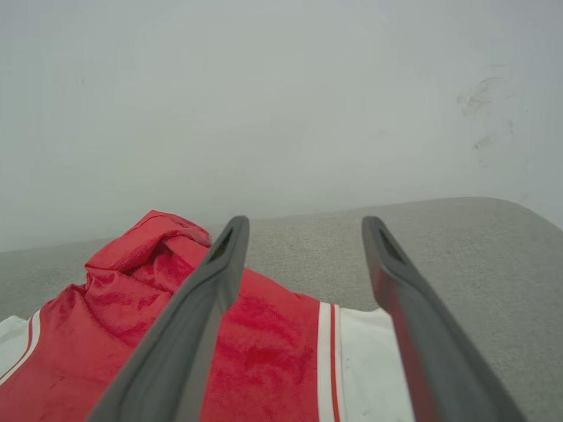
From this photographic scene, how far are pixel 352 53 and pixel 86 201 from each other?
0.64 m

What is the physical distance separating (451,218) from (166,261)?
1.222ft

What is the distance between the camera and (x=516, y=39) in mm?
455

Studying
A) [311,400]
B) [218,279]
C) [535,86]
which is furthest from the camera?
[535,86]

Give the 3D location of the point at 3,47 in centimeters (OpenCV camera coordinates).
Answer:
(-50.7, -29.7, 51.8)

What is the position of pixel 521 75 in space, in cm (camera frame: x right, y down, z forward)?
(44.1, -25.0, 48.1)

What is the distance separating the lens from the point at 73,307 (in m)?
0.31

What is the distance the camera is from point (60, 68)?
0.53 metres

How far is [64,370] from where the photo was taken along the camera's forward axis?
0.26m

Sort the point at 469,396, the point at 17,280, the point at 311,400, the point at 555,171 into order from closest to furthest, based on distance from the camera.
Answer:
the point at 469,396 → the point at 311,400 → the point at 17,280 → the point at 555,171

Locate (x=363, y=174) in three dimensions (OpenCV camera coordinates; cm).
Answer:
(17.2, -7.8, 59.1)

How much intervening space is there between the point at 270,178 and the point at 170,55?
28.5 cm

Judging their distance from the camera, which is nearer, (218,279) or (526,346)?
(218,279)

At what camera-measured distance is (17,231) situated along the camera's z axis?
2.347ft

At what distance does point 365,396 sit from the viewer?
0.660 ft

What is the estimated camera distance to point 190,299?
0.255 feet

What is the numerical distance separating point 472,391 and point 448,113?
593 millimetres

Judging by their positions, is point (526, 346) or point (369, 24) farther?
point (369, 24)

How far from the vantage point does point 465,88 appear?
49.9 cm

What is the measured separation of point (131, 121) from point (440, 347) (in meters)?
0.64

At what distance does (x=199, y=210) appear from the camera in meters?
0.65

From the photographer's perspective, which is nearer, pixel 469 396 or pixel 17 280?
pixel 469 396

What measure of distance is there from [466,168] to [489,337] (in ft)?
1.49
